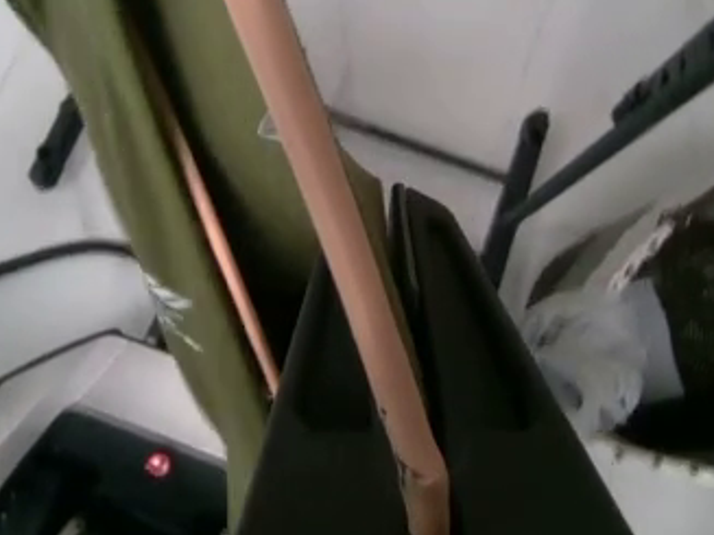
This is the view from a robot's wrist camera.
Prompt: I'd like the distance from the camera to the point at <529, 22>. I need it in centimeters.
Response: Its depth is about 120.3 cm.

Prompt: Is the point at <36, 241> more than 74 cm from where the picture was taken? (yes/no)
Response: yes

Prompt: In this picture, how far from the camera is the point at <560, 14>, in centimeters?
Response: Its depth is about 120.8 cm.

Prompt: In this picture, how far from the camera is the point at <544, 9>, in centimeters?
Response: It's 120.8 cm away.

